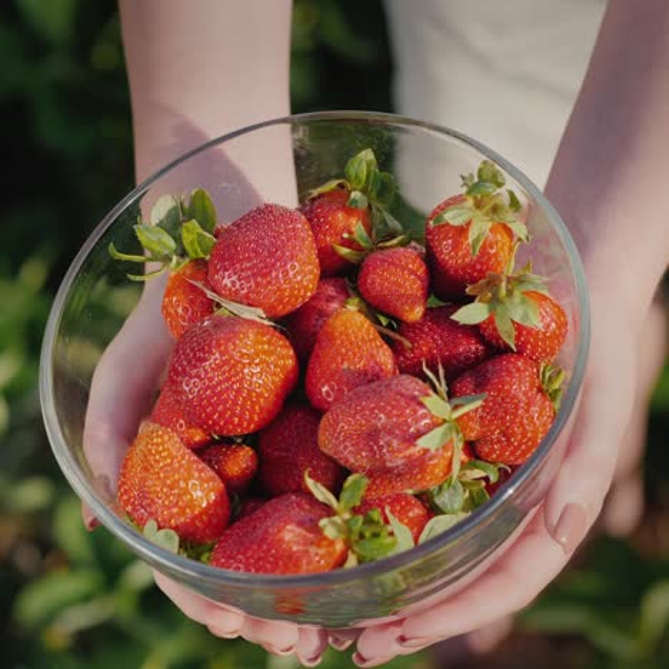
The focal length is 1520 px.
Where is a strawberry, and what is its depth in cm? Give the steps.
Location: (389, 426)
Edges: (319, 436), (479, 402)
Apparent size = sqrt((479 - 319)**2 + (436 - 402)**2) = 164 px
True size ~ 5.2 cm
Depth = focal length * true size / apparent size = 1520 * 5.2 / 164 = 48.2 cm
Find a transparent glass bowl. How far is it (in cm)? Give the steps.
Location: (280, 180)
Edges: (255, 129), (370, 618)
Apparent size = sqrt((370 - 255)**2 + (618 - 129)**2) = 502 px
True size ~ 18.4 cm
Depth = focal length * true size / apparent size = 1520 * 18.4 / 502 = 55.7 cm
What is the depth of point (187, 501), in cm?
49.8
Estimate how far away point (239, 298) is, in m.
0.526
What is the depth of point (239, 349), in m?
0.508
